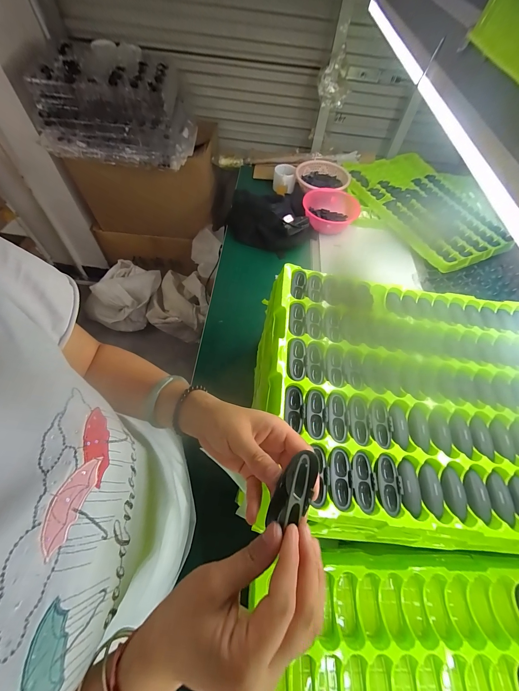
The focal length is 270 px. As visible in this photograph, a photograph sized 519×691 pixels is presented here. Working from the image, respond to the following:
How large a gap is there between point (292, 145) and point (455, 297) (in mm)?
1176

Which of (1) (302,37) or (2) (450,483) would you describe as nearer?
(2) (450,483)

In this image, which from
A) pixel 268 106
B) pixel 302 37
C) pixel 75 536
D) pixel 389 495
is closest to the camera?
pixel 75 536

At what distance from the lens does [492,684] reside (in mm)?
330

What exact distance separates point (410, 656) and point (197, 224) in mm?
1444

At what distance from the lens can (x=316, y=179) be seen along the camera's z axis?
1052mm

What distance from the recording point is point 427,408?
0.384m

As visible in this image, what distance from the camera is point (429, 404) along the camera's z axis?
387mm

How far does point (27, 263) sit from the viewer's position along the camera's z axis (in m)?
0.228

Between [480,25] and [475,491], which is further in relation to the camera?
[475,491]

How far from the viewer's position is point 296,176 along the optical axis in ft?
3.199

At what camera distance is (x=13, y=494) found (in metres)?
0.148

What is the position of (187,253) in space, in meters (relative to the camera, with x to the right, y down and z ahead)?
(-0.386, -0.493, 1.422)

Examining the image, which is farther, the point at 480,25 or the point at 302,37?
the point at 302,37

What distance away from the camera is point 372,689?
0.322 meters

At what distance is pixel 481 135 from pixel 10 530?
489 millimetres

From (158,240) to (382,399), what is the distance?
1.392m

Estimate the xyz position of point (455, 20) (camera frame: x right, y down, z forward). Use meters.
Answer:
(0.234, -0.388, 0.316)

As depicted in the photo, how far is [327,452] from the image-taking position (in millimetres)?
335

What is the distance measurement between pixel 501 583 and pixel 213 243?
1328 mm

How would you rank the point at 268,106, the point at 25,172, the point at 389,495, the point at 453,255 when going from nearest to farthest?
the point at 389,495 → the point at 453,255 → the point at 268,106 → the point at 25,172

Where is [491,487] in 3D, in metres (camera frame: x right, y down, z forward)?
(0.302, 0.185, 0.345)

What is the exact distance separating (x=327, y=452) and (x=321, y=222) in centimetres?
77.0
